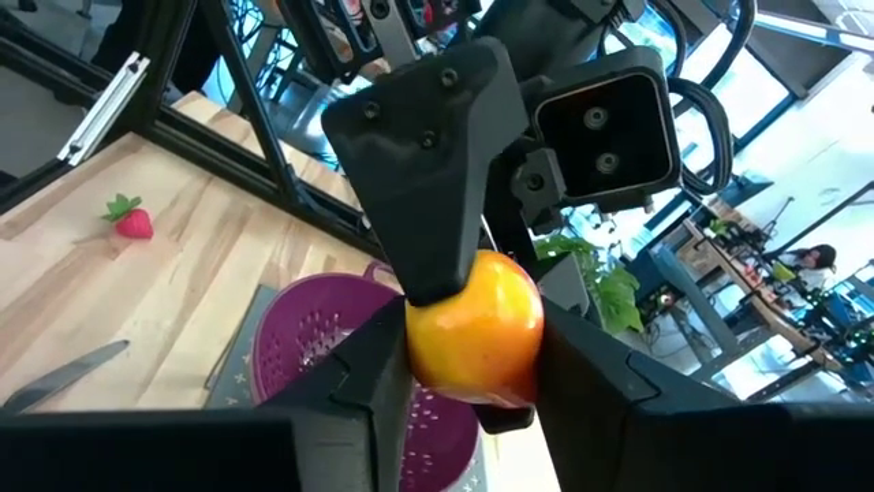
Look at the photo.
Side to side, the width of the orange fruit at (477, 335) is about 3 cm.
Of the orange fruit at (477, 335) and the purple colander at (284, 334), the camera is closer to the orange fruit.
